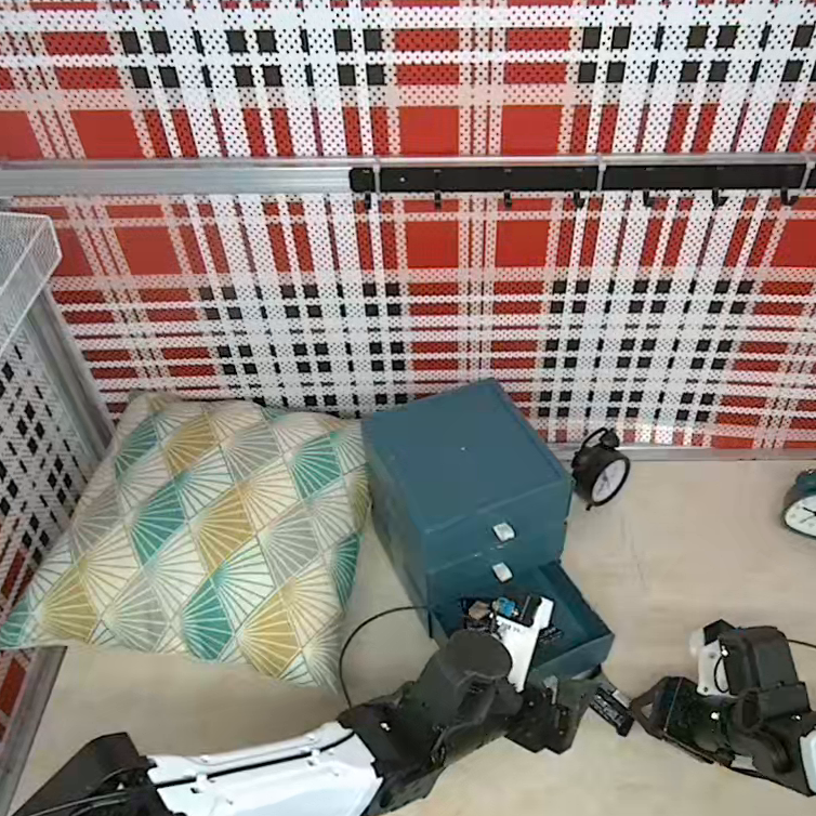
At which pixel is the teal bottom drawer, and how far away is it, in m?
(575, 632), 1.022 m
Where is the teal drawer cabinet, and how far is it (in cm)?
(471, 504), 87.4 cm
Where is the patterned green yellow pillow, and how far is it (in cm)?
(216, 527), 94.4 cm
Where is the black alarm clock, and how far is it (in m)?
(600, 470), 1.121 m
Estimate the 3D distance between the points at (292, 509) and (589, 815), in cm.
49.8
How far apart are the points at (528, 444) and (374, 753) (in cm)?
45.8
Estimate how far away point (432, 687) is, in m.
0.64
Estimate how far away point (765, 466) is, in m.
1.25
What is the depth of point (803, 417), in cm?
123.7
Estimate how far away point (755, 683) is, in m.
0.74
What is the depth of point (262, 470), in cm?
99.1
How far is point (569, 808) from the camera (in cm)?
89.8
